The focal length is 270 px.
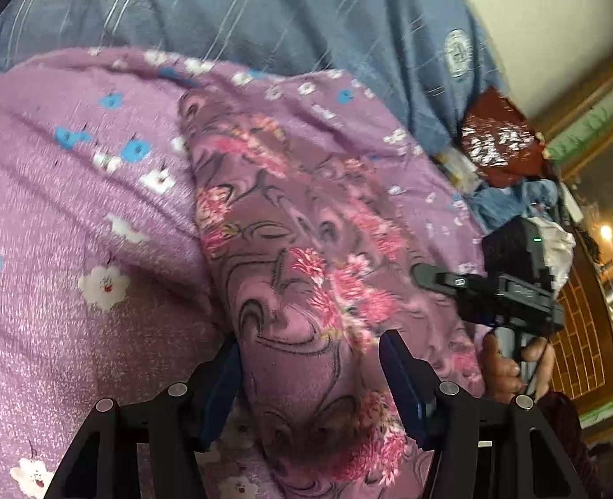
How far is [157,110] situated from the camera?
0.626ft

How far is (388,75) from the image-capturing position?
378 millimetres

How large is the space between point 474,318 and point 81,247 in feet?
0.861

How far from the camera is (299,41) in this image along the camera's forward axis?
0.954ft

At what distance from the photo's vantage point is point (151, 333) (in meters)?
0.113

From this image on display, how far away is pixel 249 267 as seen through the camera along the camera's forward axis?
0.395 ft

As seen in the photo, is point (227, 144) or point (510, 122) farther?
point (510, 122)

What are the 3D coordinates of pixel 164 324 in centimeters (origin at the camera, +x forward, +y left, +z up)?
(11.9, 7.0, -3.6)

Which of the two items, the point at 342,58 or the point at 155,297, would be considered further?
the point at 342,58

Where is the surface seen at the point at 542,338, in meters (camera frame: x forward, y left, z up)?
(0.161, -0.202, -0.071)

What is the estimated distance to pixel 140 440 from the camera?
0.196 ft

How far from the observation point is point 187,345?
0.120 meters

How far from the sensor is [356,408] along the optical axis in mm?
100

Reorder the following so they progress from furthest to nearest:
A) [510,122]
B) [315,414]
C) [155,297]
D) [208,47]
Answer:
[510,122], [208,47], [155,297], [315,414]

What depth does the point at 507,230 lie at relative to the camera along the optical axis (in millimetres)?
228

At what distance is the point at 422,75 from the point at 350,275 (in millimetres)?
461

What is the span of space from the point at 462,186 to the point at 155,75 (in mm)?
652

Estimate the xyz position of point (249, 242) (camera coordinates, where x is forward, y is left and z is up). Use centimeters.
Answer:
(12.7, 2.6, 0.3)

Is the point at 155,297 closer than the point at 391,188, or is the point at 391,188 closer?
the point at 155,297

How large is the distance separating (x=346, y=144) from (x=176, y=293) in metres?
0.271

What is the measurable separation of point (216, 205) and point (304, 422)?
112 millimetres

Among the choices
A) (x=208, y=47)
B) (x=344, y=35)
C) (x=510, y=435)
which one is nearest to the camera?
(x=510, y=435)

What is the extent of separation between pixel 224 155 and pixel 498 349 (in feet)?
0.882
